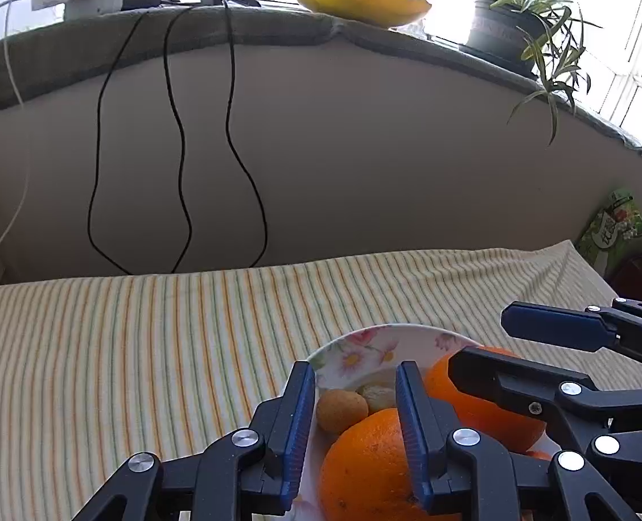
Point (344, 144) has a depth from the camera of 0.41 m.
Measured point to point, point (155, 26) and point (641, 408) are 0.42 m apart.
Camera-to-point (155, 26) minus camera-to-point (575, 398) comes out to 0.18 m.
